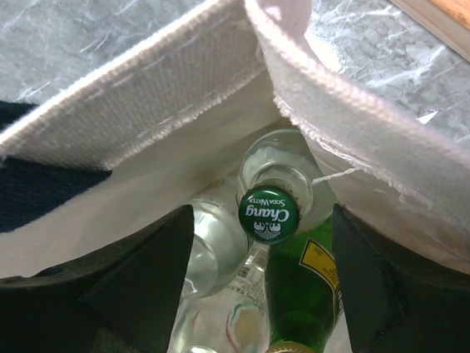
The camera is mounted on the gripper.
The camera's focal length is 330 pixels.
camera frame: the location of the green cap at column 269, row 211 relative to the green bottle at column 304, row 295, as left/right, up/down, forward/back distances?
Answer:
19 millimeters to the left; 52 millimeters up; 42 millimeters back
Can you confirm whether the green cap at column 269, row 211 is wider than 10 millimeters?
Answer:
yep
